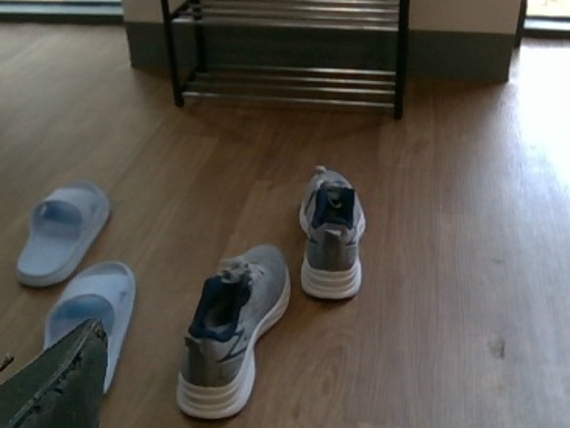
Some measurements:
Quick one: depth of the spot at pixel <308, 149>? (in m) Its depth is about 1.247m.
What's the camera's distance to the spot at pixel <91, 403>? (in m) It's roughly 0.095m from the lens.
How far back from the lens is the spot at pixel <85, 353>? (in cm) That's 9.1cm.
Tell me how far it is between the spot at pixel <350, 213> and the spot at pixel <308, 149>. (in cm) I get 42.0cm.
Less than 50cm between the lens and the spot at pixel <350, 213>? no
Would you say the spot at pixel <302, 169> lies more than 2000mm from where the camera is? no
